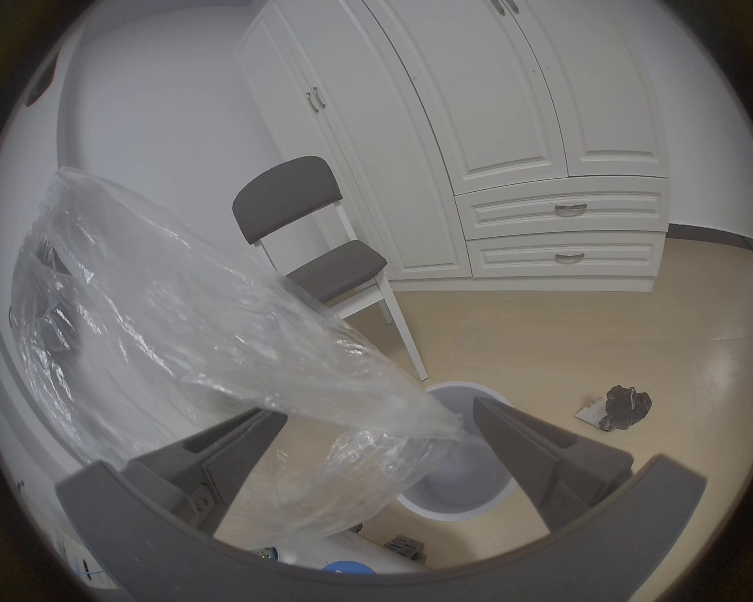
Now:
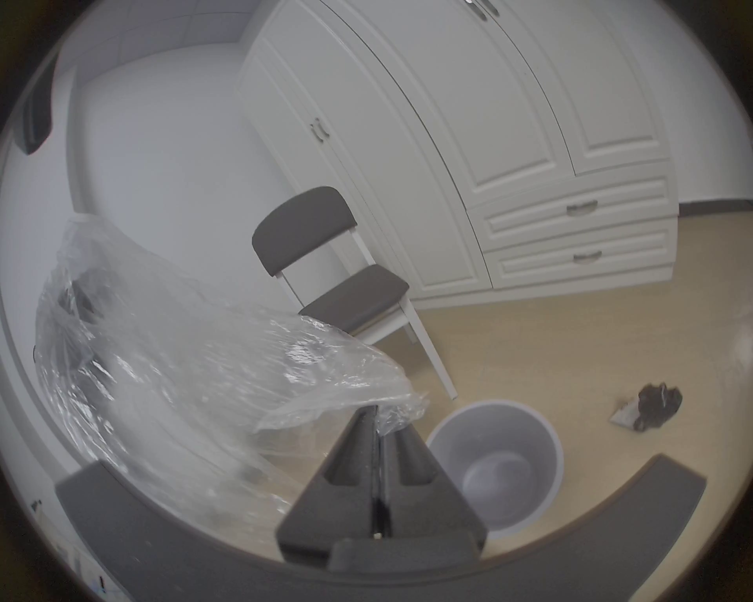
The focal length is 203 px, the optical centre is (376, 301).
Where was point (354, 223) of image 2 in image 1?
[340, 197]
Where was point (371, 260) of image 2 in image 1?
[353, 235]
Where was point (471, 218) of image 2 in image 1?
[458, 204]
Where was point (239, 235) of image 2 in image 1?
[221, 200]
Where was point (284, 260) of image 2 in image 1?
[264, 228]
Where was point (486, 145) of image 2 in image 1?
[483, 134]
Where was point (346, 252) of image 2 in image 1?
[328, 225]
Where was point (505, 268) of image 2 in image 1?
[486, 258]
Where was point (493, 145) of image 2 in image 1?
[491, 135]
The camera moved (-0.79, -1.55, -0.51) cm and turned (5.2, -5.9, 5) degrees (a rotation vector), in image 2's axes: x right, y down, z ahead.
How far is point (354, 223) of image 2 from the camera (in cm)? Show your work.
In image 1: (340, 197)
Lens distortion: too large to triangulate
Depth by eye: about 72.3 cm
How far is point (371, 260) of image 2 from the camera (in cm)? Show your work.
In image 1: (353, 235)
Lens distortion: small
With the camera's turn undone = (353, 235) rotated by (-5.2, 5.9, -5) degrees = (370, 257)
Shift in y = 257 - 260 = -3 px, too small to triangulate
Depth by eye: about 76.9 cm
